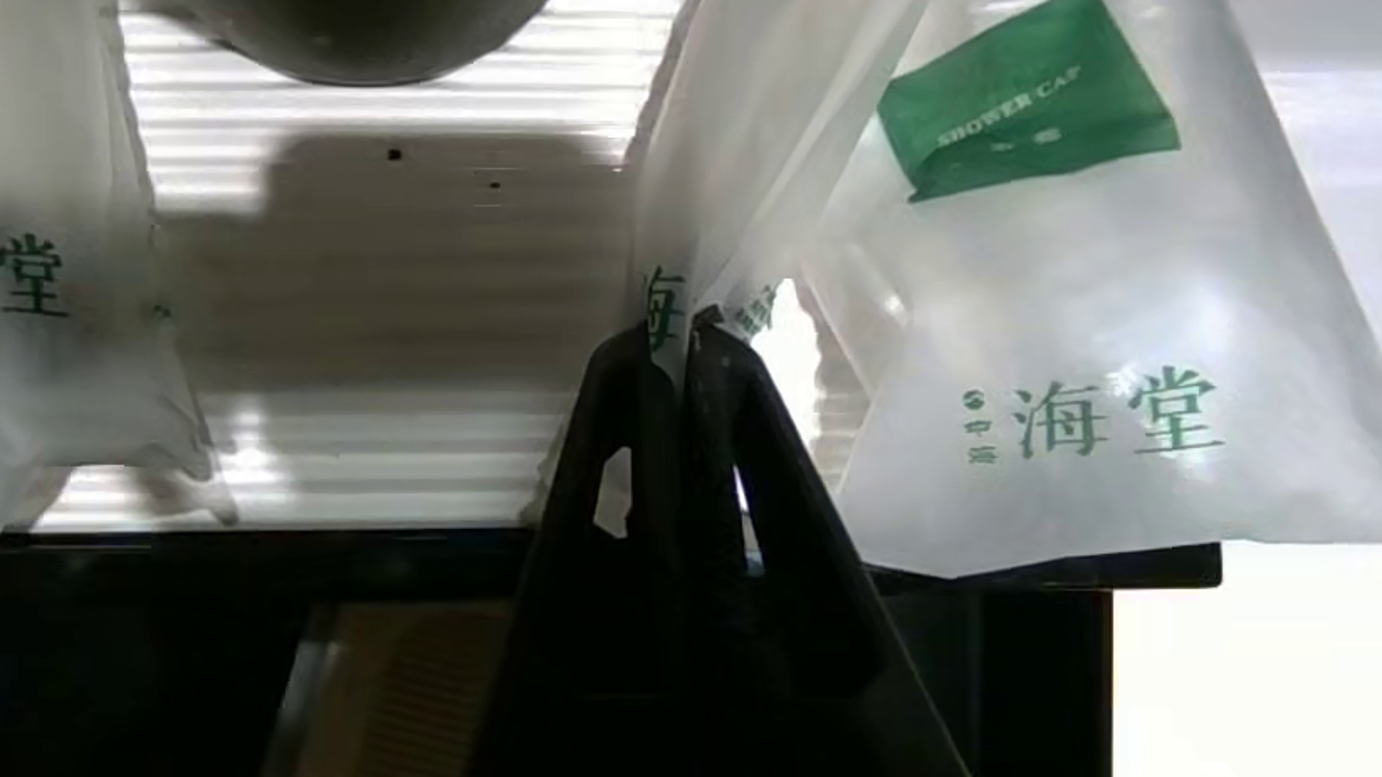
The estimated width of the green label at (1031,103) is 21 mm.
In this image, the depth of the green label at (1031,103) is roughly 136 mm.
